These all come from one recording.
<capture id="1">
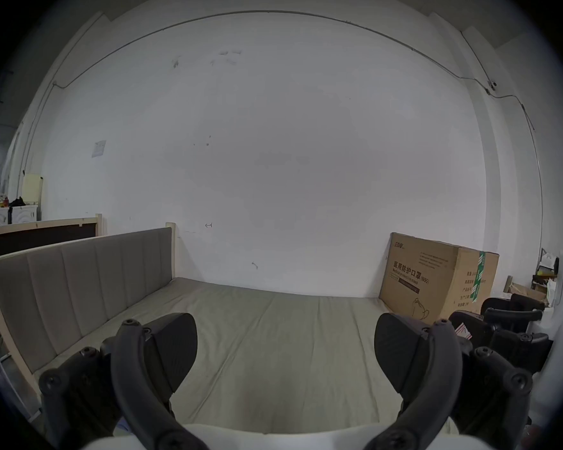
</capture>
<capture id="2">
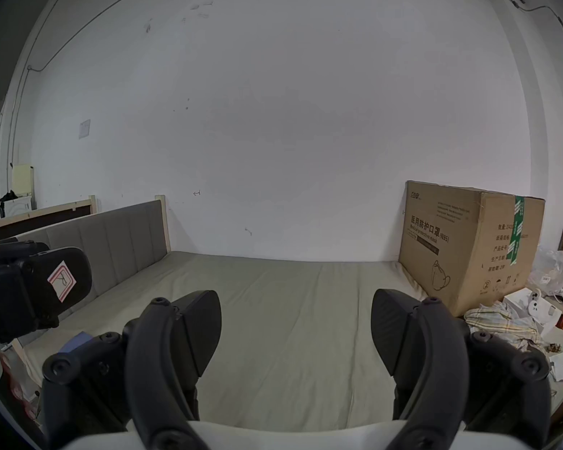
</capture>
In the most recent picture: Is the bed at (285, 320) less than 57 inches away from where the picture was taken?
yes
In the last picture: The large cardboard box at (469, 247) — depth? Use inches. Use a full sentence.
The camera is separated from the large cardboard box at (469, 247) by 20 inches.
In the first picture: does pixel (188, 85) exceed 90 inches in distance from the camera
no
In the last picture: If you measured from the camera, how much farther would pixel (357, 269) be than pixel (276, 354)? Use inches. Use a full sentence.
The front-to-back separation from pixel (276, 354) back to pixel (357, 269) is 21 inches.
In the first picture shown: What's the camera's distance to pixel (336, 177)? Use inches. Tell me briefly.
The image puts pixel (336, 177) at a depth of 43 inches.
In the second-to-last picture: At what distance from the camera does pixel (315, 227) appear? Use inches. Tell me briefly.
The depth of pixel (315, 227) is 44 inches.
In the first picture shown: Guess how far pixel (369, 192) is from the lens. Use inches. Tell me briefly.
In camera coordinates, pixel (369, 192) has a depth of 44 inches.
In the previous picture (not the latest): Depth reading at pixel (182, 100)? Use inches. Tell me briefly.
The depth of pixel (182, 100) is 42 inches.
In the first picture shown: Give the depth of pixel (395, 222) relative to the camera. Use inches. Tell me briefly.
Along the camera's viewing axis, pixel (395, 222) is 44 inches out.
